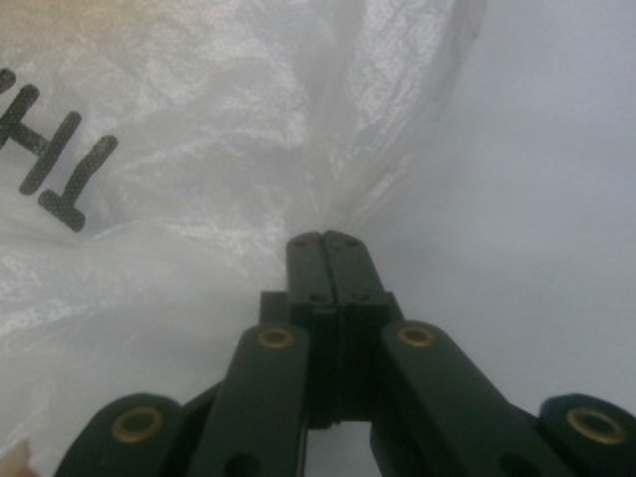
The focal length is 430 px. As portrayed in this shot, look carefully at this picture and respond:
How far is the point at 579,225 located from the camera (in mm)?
146

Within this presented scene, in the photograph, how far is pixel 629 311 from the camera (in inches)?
5.46

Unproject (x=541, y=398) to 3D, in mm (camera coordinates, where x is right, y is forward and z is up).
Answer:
(63, 127, -45)

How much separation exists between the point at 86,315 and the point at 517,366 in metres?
0.120

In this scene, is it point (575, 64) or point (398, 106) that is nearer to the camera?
point (398, 106)

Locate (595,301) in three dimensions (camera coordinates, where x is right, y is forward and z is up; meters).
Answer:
(0.084, 0.139, -0.019)

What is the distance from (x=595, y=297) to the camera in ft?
0.456

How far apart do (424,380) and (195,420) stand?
0.032 meters

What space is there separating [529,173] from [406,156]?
1.82 inches

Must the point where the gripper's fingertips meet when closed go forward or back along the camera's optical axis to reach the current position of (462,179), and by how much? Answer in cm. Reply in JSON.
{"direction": "forward", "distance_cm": 3.5}

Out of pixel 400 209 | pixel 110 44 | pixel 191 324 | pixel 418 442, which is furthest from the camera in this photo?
pixel 110 44

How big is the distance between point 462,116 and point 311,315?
106 millimetres

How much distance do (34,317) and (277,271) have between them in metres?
0.064

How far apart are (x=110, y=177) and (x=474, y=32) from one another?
14.2 centimetres

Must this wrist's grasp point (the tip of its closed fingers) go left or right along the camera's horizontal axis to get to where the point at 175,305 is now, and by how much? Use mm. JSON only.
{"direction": "left", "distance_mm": 35}

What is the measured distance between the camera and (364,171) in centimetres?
13.0

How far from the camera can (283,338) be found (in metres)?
0.071

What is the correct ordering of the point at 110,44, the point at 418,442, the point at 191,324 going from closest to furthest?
the point at 418,442 < the point at 191,324 < the point at 110,44

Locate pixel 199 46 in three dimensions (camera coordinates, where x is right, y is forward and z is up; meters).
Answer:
(-0.044, 0.155, 0.070)

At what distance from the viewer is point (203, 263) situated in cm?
11.1

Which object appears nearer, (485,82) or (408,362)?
(408,362)

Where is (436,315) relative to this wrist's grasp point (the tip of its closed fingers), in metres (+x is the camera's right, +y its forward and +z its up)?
(0.035, 0.019, -0.016)

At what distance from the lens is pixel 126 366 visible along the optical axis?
0.100m

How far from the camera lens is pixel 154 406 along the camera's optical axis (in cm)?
5.6

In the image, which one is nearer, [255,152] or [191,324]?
[191,324]

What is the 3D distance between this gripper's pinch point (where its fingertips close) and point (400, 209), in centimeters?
3.2

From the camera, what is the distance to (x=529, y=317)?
5.30 inches
